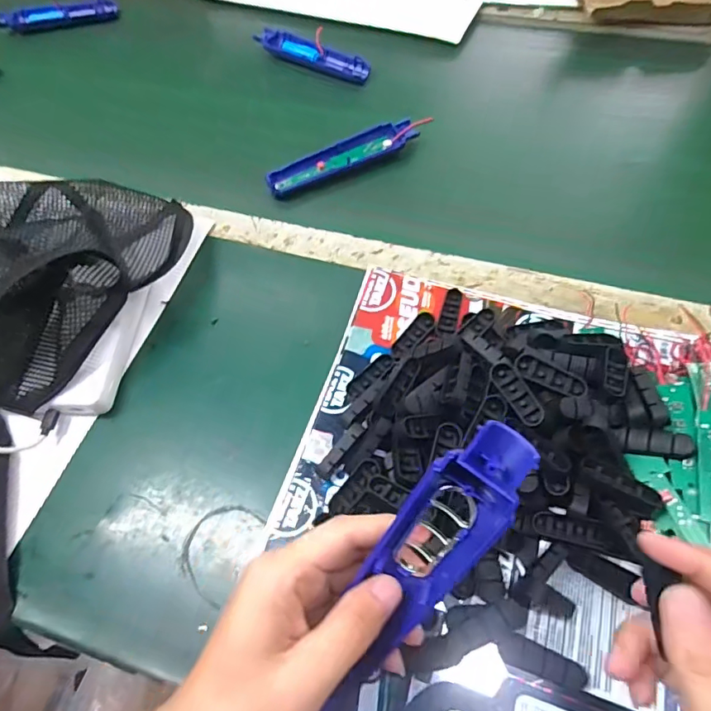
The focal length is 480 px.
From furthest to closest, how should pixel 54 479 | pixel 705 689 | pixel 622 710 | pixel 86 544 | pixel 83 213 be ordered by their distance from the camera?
pixel 83 213
pixel 54 479
pixel 86 544
pixel 622 710
pixel 705 689

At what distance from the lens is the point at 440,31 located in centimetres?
62.0

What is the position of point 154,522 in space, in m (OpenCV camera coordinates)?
(-0.147, 0.121, 0.350)

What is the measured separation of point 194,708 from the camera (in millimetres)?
198

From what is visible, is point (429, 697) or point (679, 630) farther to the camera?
point (429, 697)

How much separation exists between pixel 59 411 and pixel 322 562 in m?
0.279

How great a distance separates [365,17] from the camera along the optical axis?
626 millimetres

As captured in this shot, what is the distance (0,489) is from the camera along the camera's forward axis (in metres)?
0.362

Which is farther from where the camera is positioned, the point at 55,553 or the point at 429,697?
the point at 55,553

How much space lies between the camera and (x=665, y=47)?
608mm

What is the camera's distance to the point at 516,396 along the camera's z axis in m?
0.325

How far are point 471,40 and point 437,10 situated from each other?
0.189 feet

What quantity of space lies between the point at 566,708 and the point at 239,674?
0.651 ft

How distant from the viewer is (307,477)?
0.353 meters

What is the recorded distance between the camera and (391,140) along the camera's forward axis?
0.526 m

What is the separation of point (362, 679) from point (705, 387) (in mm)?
285

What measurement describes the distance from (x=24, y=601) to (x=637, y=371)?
1.469ft

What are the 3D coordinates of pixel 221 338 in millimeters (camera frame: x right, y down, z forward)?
(-121, -15, 432)

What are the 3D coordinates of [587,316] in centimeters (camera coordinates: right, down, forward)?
(19.4, -3.3, 40.2)

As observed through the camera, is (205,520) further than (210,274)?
No

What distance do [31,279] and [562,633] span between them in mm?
457

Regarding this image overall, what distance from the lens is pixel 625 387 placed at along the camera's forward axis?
32.1 cm

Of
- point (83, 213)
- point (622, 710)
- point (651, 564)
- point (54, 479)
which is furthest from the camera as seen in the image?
point (83, 213)
